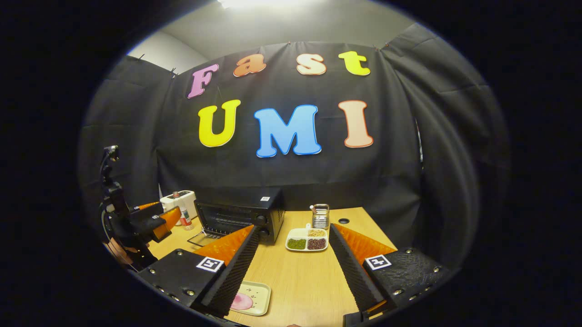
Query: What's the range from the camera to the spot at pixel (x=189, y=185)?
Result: Around 83.1 centimetres
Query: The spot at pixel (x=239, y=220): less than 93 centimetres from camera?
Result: Yes
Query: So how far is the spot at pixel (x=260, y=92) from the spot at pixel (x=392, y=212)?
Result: Around 117.0 centimetres
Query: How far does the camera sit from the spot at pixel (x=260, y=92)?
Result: Around 76.6 centimetres
